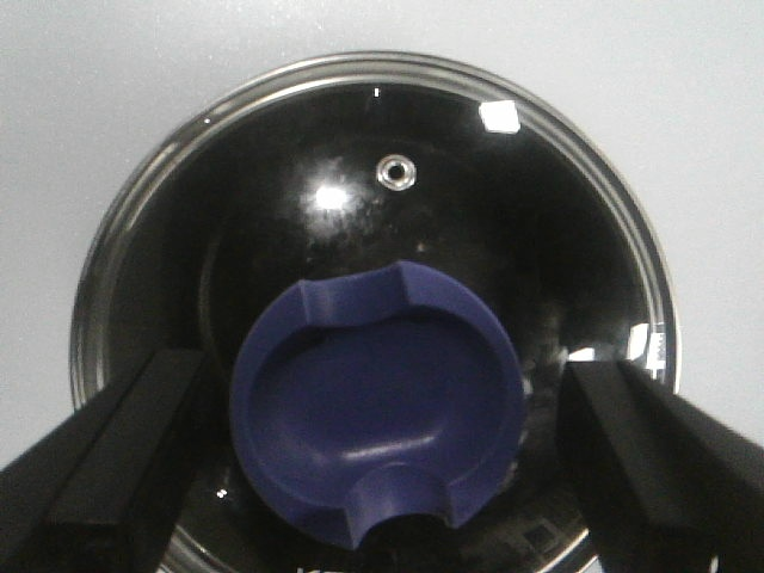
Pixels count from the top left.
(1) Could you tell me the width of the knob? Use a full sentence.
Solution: To grasp the knob, the gripper must open about 2.3 in.
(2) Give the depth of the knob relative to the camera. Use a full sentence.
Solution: From the viewpoint of this photo, the knob is 4.8 in away.
